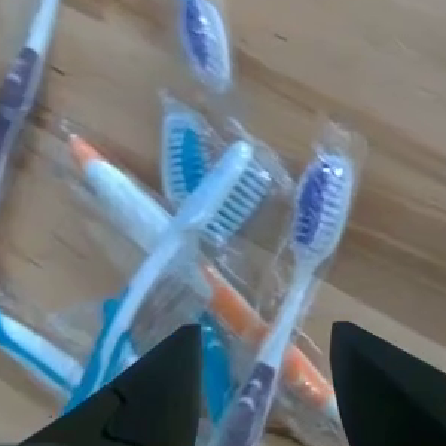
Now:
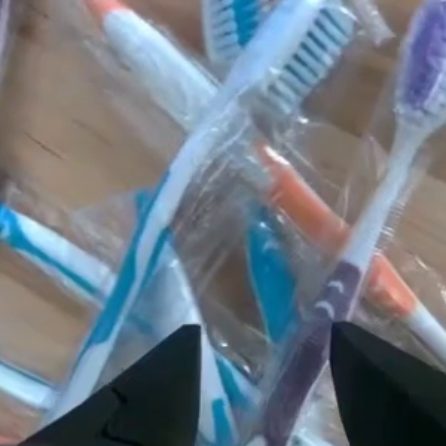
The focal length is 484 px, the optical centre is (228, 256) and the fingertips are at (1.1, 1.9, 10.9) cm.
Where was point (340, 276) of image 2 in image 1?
[258, 375]
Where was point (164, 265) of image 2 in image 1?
[124, 360]
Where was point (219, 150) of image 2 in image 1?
[171, 269]
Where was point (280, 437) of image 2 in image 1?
out of view
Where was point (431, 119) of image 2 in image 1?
[318, 254]
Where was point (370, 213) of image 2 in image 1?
[285, 320]
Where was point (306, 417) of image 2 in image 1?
out of view
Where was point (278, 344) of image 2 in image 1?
[216, 426]
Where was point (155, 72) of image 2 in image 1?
[123, 206]
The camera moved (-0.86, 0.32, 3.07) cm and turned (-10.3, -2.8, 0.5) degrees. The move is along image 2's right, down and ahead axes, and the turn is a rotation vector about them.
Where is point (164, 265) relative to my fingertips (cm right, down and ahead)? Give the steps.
Match in image 1: (124, 360)
Lens distortion: small
With the camera's turn undone = (124, 360) rotated by (10.3, 2.8, -0.5) degrees = (151, 272)
Disparity in x = 151 - 164 = -13 px
Pixels from centre = 151 - 228 = -77 px
Depth = (focal length * move right - pixels from centre * move ahead) / disparity = (484 * (-0.86) - (-77) * 3.07) / (-13) = (-416.24 - (-236.39)) / (-13) = -179.85 / (-13) = 13.8 cm
Right of the camera = (x - centre x) * depth / focal length = (164 - 228) * 13.8 / 484 = -1.8 cm
Down from the camera = (y - centre y) * depth / focal length = (265 - 256) * 13.8 / 484 = 0.3 cm
From the fingertips = (right, down, depth) - fingertips = (-1.8, 0.3, 13.8) - (1.1, 1.9, 10.9) = (-2.9, -1.6, 2.9) cm
Between the fingers? no
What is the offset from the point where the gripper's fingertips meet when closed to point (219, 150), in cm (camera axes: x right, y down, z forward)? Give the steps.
Match in image 1: (171, 269)
Lens distortion: small
With the camera's turn undone = (171, 269) rotated by (10.3, 2.8, -0.5) degrees = (194, 182)
Disparity in y = 182 - 150 = 32 px
Pixels from centre = 182 - 256 = -74 px
Depth = (focal length * move down - pixels from centre * move ahead) / disparity = (484 * 0.32 - (-74) * 3.07) / 32 = (154.88 - (-227.18)) / 32 = 382.06 / 32 = 11.9 cm
Right of the camera = (x - centre x) * depth / focal length = (219 - 228) * 11.9 / 484 = -0.2 cm
Down from the camera = (y - centre y) * depth / focal length = (150 - 256) * 11.9 / 484 = -2.6 cm
From the fingertips = (right, down, depth) - fingertips = (-0.2, -2.6, 11.9) - (1.1, 1.9, 10.9) = (-1.3, -4.5, 1.0) cm
Between the fingers? no
